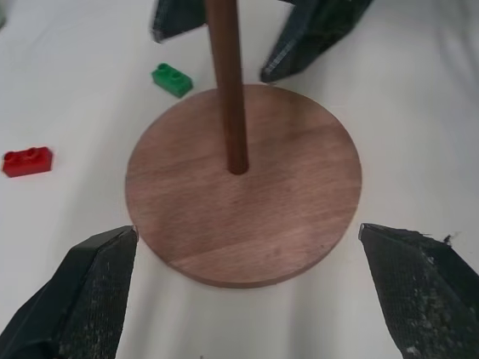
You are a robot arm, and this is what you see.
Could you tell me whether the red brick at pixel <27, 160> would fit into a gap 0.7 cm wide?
No.
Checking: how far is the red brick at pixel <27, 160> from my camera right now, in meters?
About 0.231 m.
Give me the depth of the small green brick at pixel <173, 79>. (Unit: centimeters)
About 25.0 cm.
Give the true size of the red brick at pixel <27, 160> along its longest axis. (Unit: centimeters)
About 3.5 cm.
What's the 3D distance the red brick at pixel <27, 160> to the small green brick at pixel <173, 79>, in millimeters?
About 118 mm.
